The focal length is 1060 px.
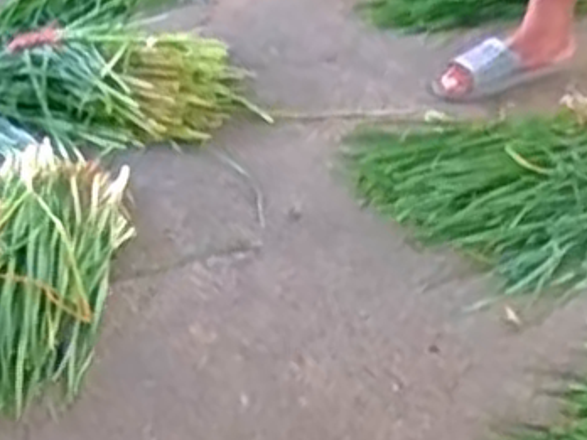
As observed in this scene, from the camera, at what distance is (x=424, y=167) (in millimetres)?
1573

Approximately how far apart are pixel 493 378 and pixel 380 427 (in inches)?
6.26

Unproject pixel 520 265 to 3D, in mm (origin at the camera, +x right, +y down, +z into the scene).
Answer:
(289, 58, 1374)

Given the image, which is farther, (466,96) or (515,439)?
(466,96)

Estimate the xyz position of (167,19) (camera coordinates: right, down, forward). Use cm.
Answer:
(-24.6, -39.3, 205.2)

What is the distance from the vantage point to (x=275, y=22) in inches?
85.06

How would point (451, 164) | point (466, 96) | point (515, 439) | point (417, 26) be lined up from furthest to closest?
point (417, 26), point (466, 96), point (451, 164), point (515, 439)

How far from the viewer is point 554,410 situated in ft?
3.860

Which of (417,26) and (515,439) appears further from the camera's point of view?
(417,26)

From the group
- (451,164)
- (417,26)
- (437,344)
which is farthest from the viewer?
(417,26)

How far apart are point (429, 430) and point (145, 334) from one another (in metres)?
0.373

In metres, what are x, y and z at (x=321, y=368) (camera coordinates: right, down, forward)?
(0.032, 0.173, 1.238)

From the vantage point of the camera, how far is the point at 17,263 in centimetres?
133.0

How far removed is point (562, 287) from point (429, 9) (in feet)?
2.985

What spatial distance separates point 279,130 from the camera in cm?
174.0

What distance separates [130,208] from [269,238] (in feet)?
0.696

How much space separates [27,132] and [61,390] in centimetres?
68.6

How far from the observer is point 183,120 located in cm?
172.0

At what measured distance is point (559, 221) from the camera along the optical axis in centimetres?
142.8

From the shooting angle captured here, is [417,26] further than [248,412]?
Yes

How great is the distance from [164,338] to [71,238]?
0.209 meters

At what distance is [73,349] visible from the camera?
4.167ft

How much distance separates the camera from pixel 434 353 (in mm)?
1257
